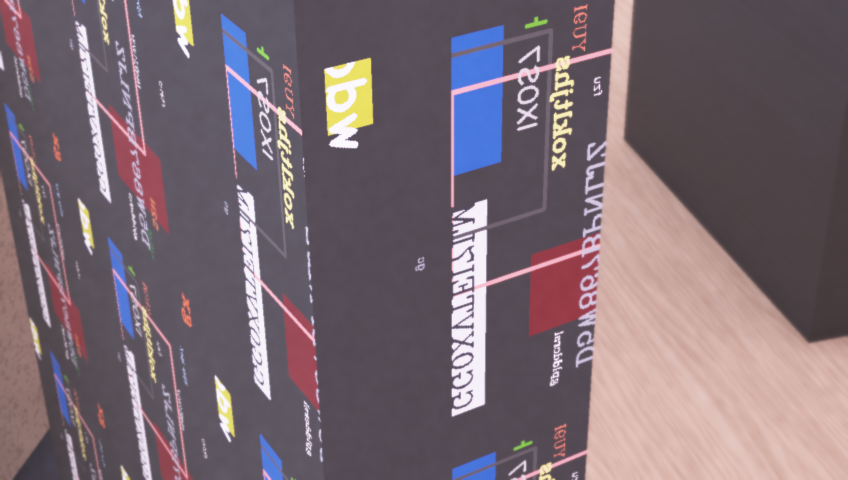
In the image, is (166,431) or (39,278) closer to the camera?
(166,431)

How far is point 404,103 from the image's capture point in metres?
0.198

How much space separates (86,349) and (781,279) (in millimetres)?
1949

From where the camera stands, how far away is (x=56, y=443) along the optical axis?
43.7cm

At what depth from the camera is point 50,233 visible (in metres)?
0.357

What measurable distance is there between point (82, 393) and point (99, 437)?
0.013 metres

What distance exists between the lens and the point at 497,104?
0.206 meters

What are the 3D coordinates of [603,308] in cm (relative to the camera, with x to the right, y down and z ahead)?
(28.6, 10.9, 223.9)

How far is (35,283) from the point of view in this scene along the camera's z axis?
1.292 ft

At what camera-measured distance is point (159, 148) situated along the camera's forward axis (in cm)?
25.2

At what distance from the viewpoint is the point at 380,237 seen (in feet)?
0.677

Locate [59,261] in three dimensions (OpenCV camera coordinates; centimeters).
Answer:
(-9.2, 0.5, 35.6)

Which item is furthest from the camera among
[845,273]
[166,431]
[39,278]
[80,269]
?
[845,273]

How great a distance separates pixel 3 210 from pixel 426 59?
0.942 feet

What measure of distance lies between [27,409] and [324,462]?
0.286 metres

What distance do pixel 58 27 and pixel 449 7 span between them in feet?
0.414

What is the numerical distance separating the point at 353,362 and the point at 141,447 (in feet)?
0.440

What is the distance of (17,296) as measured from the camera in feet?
1.524

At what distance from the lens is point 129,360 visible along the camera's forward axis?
319 mm

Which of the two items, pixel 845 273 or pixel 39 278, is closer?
pixel 39 278

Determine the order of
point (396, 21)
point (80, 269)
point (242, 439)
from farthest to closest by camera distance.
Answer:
point (80, 269) → point (242, 439) → point (396, 21)

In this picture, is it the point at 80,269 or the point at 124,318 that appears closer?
the point at 124,318

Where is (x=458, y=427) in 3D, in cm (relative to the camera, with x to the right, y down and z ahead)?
(0.6, 3.1, 23.3)
